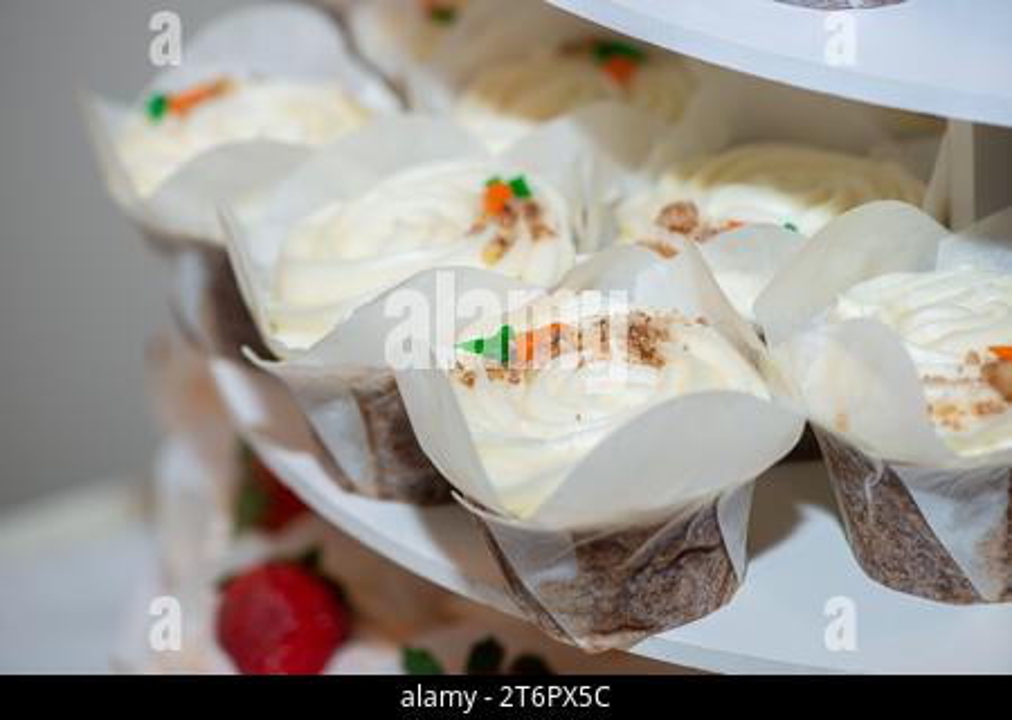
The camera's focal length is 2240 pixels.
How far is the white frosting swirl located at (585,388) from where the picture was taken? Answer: 459 mm
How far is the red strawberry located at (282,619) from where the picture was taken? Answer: 576 mm
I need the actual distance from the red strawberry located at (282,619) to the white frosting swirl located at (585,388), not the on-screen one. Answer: 152 mm
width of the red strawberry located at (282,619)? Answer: 33 mm
